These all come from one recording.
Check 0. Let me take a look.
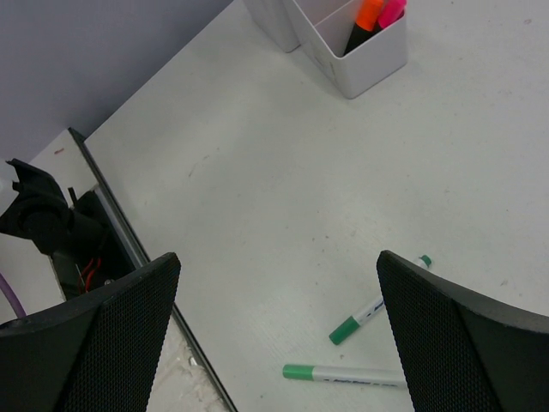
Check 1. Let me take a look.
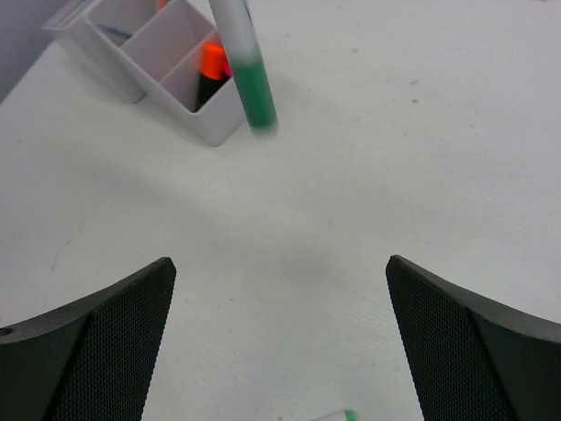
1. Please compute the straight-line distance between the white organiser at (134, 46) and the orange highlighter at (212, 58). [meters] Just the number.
0.09
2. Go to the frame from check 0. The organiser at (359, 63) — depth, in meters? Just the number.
0.40
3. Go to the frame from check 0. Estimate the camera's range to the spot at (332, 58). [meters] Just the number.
0.39
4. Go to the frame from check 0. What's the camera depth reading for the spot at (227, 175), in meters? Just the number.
0.46
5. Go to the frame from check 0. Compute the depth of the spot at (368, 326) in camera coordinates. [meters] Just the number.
0.32
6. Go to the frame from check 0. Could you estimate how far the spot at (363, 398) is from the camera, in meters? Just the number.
0.30
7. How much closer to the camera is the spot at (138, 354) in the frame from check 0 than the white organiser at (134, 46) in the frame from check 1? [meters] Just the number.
0.29
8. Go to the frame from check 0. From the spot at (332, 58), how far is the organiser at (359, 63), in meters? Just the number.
0.03
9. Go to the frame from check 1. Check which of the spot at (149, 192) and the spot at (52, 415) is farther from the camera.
spot at (149, 192)
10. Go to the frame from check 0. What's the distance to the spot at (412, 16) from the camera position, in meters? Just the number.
0.46
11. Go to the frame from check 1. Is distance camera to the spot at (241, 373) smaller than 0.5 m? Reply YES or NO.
YES
